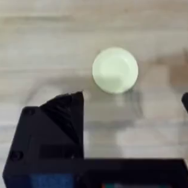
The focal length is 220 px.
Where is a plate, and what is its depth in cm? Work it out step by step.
Position in the image: (115, 69)
Opposite edges: (115, 46), (115, 93)
Apparent size = 93 - 46 = 47 px
Real size ~ 11.8 cm
Depth = focal length * real size / apparent size = 220 * 11.8 / 47 = 55.2 cm
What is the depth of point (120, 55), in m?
0.558
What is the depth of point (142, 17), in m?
0.569
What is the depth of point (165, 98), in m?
0.557
